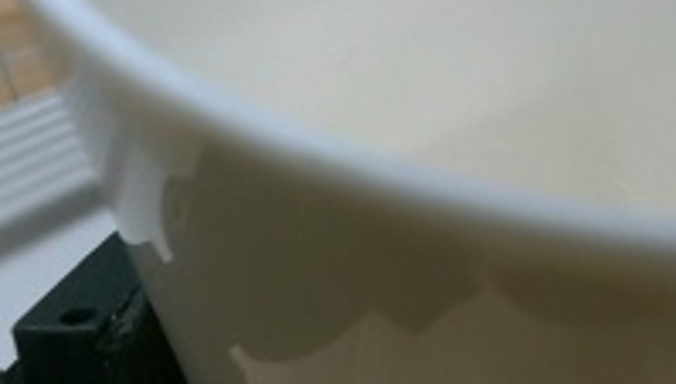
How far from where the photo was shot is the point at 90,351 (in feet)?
0.241

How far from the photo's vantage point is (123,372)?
7.5 centimetres

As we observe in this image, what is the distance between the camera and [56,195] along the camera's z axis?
275 mm

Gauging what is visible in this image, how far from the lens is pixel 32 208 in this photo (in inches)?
10.65

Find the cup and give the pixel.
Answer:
[613, 181]
